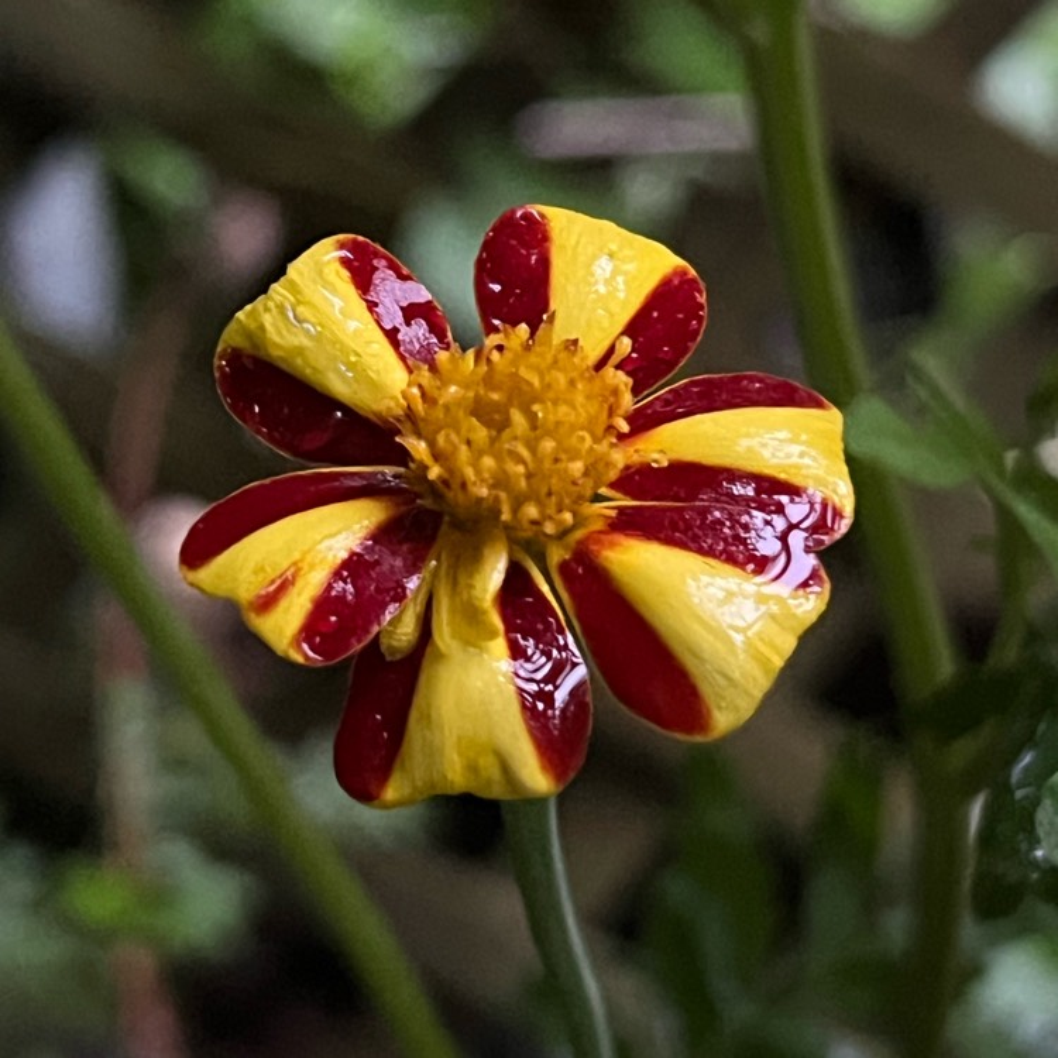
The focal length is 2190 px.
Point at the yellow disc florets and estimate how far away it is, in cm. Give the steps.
Location: (517, 430)
Endpoints: (406, 447), (629, 408)
Size in pixels = sqrt((629 - 406)^2 + (447 - 408)^2) = 226 px
Real size ≈ 1.2 cm
Depth = focal length * real size / size in pixels = 2190 * 1.2 / 226 = 11.6 cm
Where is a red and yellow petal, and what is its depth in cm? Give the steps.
Location: (689, 605)
Endpoints: (559, 588), (813, 619)
Size in pixels = sqrt((813 - 559)^2 + (619 - 588)^2) = 256 px
Real size ≈ 1.4 cm
Depth = focal length * real size / size in pixels = 2190 * 1.4 / 256 = 12.0 cm
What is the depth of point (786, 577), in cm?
11.5
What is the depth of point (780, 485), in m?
0.119
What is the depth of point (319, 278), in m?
0.123
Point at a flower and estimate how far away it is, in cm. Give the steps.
Location: (514, 505)
Endpoints: (215, 505), (841, 533)
Size in pixels = sqrt((841 - 215)^2 + (533 - 505)^2) = 627 px
Real size ≈ 3.4 cm
Depth = focal length * real size / size in pixels = 2190 * 3.4 / 627 = 11.9 cm
